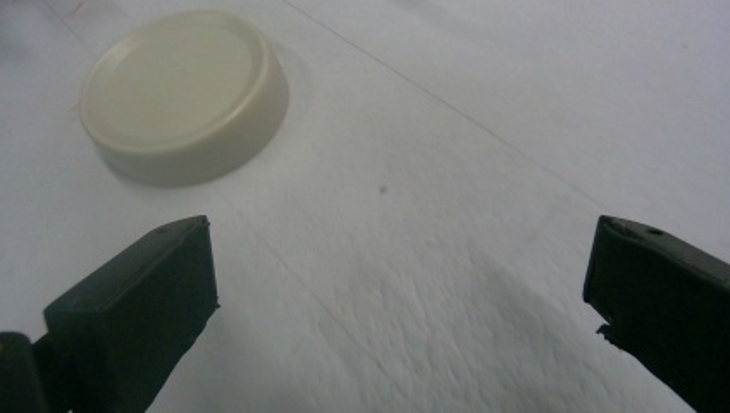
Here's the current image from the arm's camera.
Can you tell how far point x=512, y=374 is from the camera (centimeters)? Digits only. 11.3
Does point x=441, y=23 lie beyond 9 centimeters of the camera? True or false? true
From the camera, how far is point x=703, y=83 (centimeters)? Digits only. 15.2
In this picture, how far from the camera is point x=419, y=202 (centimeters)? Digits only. 14.0
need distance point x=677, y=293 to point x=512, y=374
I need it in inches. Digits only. 2.4
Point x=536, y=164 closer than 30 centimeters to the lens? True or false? true
